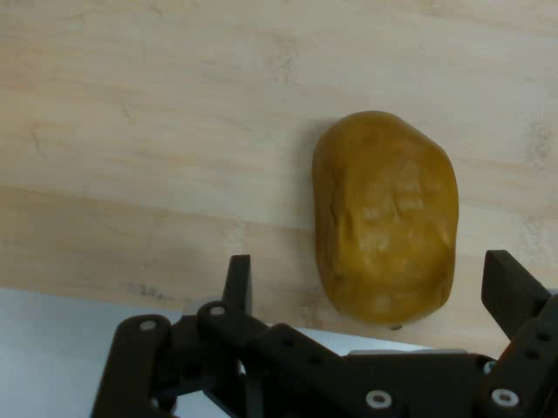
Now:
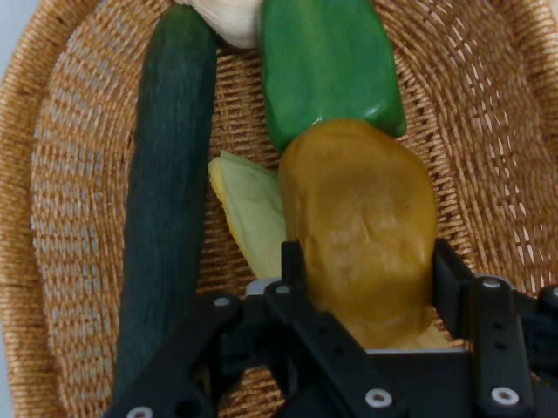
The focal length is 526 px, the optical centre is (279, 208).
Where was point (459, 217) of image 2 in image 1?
out of view
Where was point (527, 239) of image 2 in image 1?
out of view
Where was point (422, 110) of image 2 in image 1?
out of view
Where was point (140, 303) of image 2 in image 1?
out of view
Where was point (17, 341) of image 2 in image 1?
out of view
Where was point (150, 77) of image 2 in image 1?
out of view
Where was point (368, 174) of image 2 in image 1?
moved
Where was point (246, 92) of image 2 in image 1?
out of view
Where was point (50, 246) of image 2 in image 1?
out of view
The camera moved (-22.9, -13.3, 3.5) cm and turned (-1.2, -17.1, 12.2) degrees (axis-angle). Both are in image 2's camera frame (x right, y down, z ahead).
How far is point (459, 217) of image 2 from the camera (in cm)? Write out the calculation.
Same point in image 1: out of view, so can't triangulate
Depth by eye ≈ 25.5 cm
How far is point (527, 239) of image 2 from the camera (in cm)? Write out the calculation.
Same point in image 1: out of view, so can't triangulate
Depth by eye ≈ 23.4 cm
